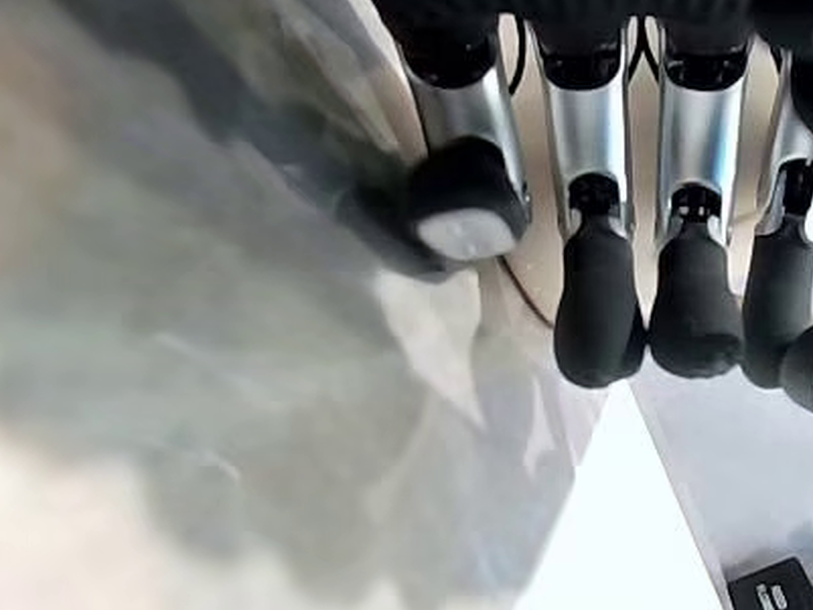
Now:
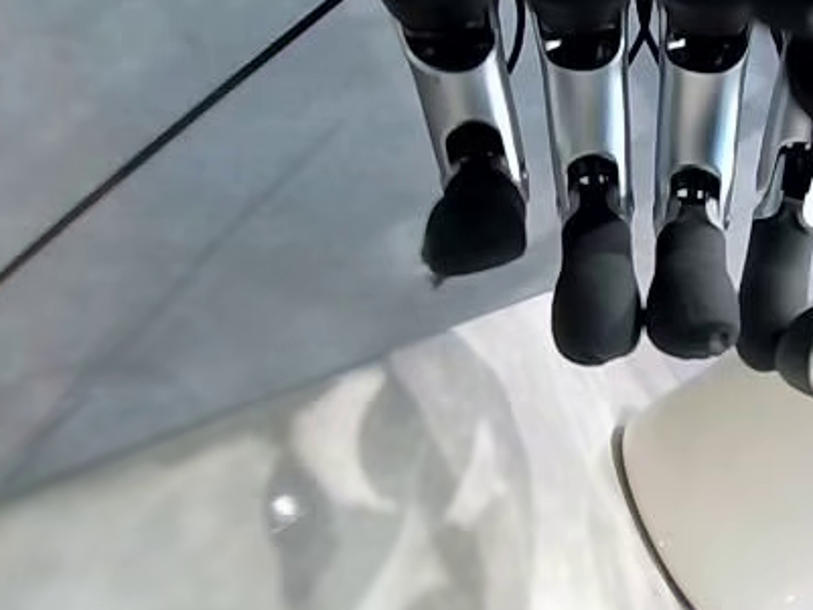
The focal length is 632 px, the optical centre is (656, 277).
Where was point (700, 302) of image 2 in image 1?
moved
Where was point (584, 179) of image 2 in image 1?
moved
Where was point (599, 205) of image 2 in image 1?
moved
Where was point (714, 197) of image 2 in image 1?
moved
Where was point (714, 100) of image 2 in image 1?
moved
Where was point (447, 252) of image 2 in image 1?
moved
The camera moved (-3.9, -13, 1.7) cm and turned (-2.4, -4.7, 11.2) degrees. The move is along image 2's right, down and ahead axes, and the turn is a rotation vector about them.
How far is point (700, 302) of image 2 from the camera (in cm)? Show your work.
Same point in image 1: it moved, so can't triangulate
Depth by eye ≈ 12.8 cm
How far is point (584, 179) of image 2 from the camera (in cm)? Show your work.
Same point in image 1: it moved, so can't triangulate
Depth by eye ≈ 14.6 cm
